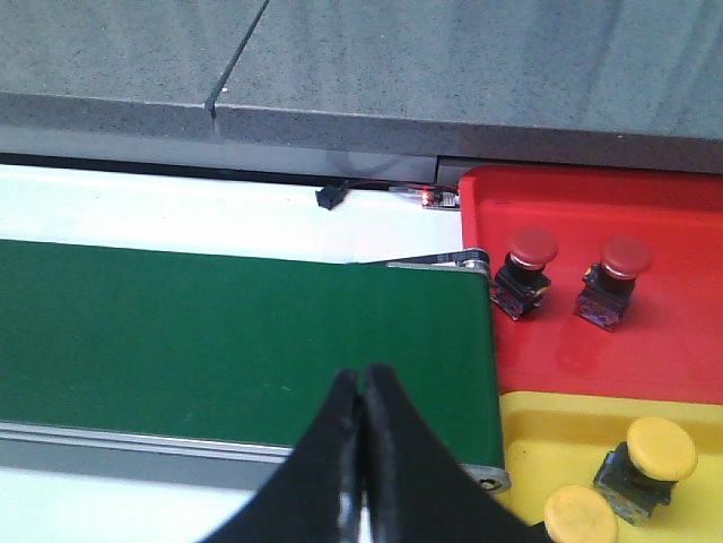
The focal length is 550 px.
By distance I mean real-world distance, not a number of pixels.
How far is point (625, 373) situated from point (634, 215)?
19.4 centimetres

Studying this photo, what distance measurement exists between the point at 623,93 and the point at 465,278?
28.6 cm

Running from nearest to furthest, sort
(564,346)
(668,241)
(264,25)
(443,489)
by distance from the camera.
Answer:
(443,489)
(564,346)
(668,241)
(264,25)

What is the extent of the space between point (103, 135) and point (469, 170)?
0.378m

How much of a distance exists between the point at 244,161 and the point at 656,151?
1.323 ft

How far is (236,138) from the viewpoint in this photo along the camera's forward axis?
0.555 meters

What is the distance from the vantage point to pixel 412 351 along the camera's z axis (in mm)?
374

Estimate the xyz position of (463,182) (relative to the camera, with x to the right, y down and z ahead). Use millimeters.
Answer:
(106, -76, 556)

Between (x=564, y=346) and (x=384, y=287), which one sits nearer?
(x=384, y=287)

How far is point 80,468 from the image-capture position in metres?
0.392

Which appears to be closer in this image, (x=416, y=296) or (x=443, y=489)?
(x=443, y=489)

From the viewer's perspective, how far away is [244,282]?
414 mm

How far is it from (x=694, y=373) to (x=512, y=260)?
0.166 metres

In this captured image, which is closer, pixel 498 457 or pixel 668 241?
pixel 498 457

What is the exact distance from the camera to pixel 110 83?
556 millimetres

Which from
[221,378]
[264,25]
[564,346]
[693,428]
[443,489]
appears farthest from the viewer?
[264,25]

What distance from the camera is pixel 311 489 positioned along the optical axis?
7.1 centimetres

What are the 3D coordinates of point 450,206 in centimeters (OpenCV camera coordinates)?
(9.5, -5.3, 57.1)

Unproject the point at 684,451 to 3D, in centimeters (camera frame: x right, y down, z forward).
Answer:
(18.4, 10.9, 31.7)

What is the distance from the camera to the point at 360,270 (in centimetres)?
42.2

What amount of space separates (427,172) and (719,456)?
0.348 meters

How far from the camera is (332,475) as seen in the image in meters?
0.074

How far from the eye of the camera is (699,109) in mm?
532
